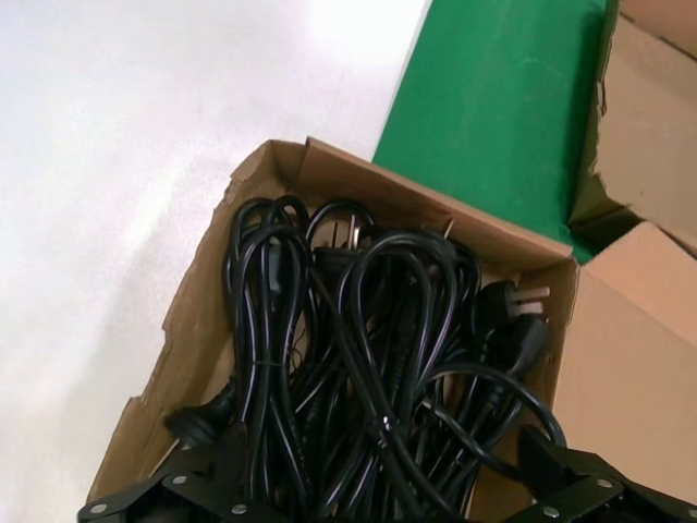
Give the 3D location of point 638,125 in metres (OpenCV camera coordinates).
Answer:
(0.259, -0.124, 0.380)

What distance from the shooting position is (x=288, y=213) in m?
0.274

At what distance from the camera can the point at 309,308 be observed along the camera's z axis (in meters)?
0.257

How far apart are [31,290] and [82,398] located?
67 millimetres

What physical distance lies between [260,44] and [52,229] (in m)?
0.186

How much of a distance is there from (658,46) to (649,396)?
341 millimetres

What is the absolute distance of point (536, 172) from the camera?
33.8cm

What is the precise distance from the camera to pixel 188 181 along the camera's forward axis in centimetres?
27.1

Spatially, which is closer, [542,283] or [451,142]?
[542,283]

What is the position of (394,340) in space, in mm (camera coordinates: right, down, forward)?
(22, 39, 219)

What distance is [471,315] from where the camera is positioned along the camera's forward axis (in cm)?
27.5

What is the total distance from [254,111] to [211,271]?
0.126 m

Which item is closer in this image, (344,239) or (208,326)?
(208,326)

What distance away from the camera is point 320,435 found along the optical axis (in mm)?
233

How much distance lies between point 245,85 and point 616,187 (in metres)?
0.309

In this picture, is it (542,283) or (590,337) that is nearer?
(590,337)

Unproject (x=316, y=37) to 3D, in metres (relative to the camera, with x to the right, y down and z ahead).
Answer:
(-0.026, -0.170, 0.319)

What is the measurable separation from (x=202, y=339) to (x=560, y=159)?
30.6 centimetres

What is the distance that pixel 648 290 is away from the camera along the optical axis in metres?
0.287

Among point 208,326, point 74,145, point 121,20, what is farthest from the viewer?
point 121,20

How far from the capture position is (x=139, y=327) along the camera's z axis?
0.246m

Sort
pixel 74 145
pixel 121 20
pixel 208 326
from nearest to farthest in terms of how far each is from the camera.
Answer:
pixel 208 326 → pixel 74 145 → pixel 121 20

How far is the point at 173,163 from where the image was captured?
271 mm
